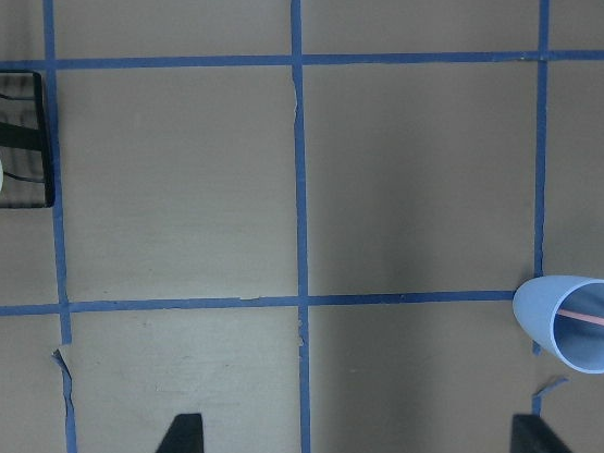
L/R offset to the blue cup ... Right 24cm
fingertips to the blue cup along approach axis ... 29cm
